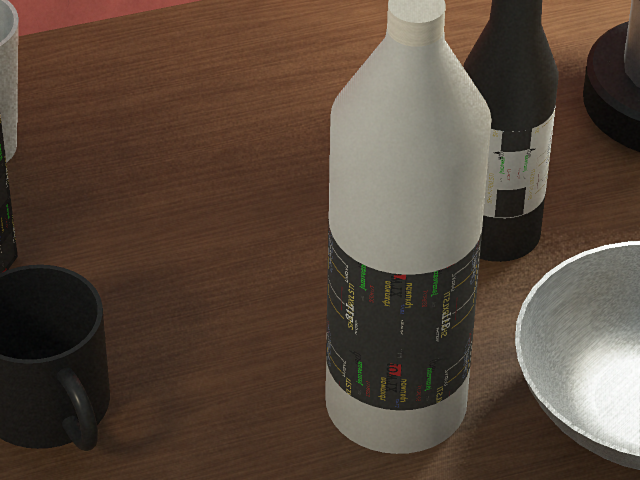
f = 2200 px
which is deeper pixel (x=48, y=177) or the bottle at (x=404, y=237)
pixel (x=48, y=177)
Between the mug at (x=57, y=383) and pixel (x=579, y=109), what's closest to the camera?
the mug at (x=57, y=383)
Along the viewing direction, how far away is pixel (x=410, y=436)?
4.3 ft
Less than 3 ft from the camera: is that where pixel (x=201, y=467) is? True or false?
false
